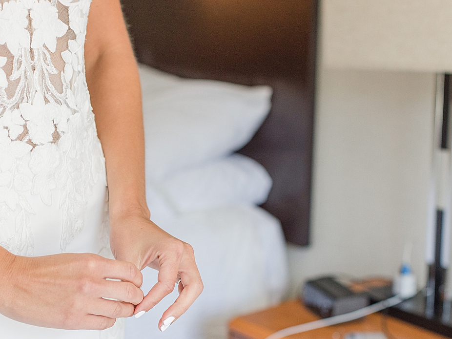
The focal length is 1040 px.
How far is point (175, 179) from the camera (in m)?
2.65
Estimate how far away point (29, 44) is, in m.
1.49
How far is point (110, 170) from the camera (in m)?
1.63
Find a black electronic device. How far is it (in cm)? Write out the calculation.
Location: (331, 297)
Edges: (302, 292), (368, 304)
Span in pixels = √((368 - 302)² + (304 - 292)²) = 67 px
Real span ≈ 15.0 cm
Depth = focal length × real span / span in pixels = 1040 × 15.0 / 67 = 232.8 cm
